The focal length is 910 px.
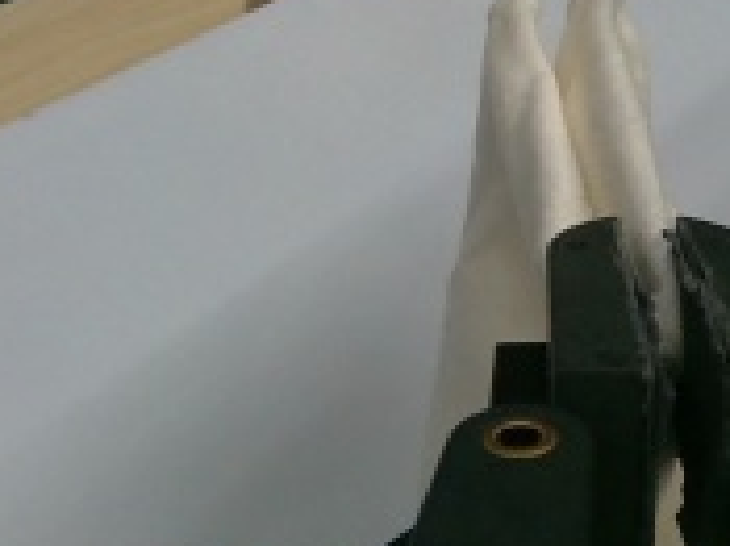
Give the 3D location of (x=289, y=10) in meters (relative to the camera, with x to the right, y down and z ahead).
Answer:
(-0.033, -0.122, 0.432)

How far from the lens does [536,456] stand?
2.70 inches

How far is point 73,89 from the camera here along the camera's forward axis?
1.386 feet

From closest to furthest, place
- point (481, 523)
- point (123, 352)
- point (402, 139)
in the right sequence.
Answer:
point (481, 523)
point (123, 352)
point (402, 139)

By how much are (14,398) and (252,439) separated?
0.228 ft

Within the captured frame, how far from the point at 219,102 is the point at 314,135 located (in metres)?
0.043

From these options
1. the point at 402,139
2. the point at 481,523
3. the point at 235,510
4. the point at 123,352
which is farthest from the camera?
the point at 402,139

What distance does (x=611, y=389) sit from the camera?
7.7cm

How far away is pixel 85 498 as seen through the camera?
0.894ft

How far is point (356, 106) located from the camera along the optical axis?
1.275ft

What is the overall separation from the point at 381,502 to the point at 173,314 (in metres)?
0.095

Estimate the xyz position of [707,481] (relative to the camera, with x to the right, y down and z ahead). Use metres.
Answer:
(0.032, 0.020, 0.081)

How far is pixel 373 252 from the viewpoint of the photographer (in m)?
0.334

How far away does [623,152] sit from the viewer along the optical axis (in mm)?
135

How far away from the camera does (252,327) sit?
311 mm

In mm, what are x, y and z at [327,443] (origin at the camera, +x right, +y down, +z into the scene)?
(-10, 51, 283)

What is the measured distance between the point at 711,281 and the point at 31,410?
243 mm

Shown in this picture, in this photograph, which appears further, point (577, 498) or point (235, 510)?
point (235, 510)

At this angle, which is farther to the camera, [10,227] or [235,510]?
[10,227]

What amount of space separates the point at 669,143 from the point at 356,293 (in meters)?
0.161

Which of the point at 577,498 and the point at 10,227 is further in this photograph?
the point at 10,227

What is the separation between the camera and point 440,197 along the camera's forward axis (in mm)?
353
